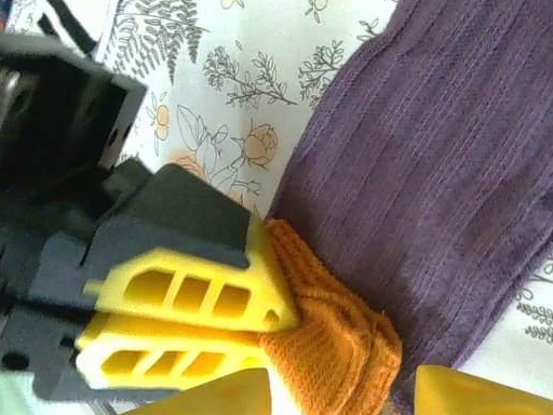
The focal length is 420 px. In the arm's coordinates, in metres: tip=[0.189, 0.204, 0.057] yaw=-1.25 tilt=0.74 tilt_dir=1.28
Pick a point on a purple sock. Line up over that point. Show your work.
Purple sock: pixel (466, 150)
Where the gripper would land: (427, 337)
Gap right in the picture: about 0.011 m
Gap up in the picture: about 0.055 m
Picture right, in the arm's axes = (cos(yaw), sin(yaw)) = (cos(-1.25), sin(-1.25)) = (0.315, -0.949)
Picture up, in the arm's axes = (-sin(yaw), cos(yaw)) = (0.949, 0.315)
Move = gap right * picture right + gap up * picture up = 0.011 * (0.315, -0.949) + 0.055 * (0.949, 0.315) = (0.056, 0.007) m
Goal = tip + move = (0.189, 0.204) + (0.056, 0.007) = (0.245, 0.211) m
Distance to move = sqrt(0.056^2 + 0.007^2) = 0.056 m
Lined up already (within 0.02 m)? 0.056 >= 0.02, so no
